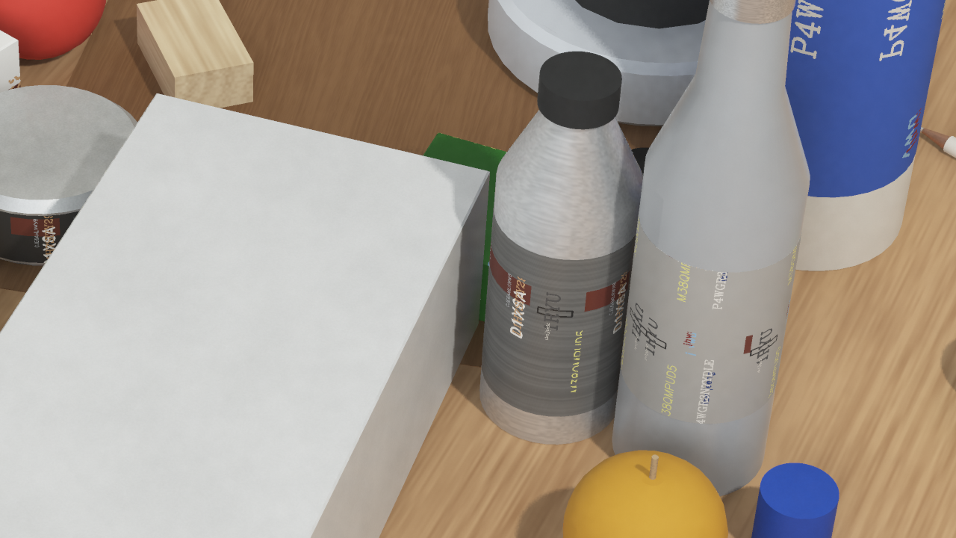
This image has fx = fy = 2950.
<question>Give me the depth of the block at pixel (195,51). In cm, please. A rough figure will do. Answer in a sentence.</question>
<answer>The depth is 130 cm.</answer>
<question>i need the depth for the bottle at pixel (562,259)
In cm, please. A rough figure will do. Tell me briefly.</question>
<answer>Somewhere near 109 cm.</answer>
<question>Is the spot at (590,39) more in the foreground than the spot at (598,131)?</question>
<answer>no</answer>
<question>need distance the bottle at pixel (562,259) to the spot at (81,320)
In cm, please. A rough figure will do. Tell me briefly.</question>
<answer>approx 18 cm</answer>
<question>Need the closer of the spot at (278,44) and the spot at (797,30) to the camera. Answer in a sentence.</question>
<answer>That would be the spot at (797,30).</answer>
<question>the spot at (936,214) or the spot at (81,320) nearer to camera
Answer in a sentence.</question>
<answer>The nearer one is the spot at (81,320).</answer>
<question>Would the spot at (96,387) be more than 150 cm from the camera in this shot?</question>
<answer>no</answer>
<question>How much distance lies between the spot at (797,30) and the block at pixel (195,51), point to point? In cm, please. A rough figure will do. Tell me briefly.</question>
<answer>Roughly 28 cm.</answer>
